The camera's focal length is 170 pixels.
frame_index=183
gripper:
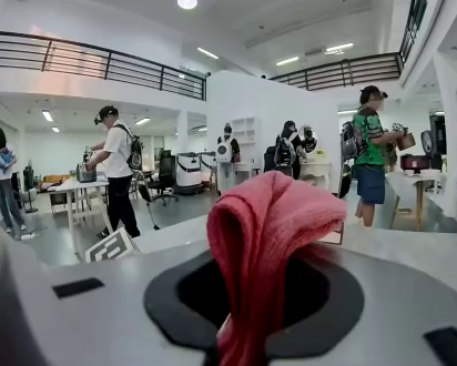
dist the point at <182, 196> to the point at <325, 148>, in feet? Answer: 11.1 ft
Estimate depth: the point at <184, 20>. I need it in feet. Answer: 13.0 ft
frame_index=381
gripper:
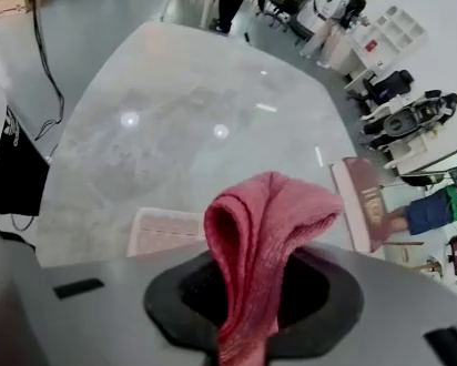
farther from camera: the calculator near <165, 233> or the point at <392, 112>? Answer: the point at <392, 112>
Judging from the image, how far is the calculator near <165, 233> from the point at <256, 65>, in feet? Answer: 1.4 ft
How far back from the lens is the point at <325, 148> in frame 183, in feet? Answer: 9.5 ft
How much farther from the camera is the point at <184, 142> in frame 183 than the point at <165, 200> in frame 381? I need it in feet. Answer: 14.3 ft
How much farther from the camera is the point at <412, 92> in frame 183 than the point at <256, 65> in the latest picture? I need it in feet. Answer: 5.5 ft
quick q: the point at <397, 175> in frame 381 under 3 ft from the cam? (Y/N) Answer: N
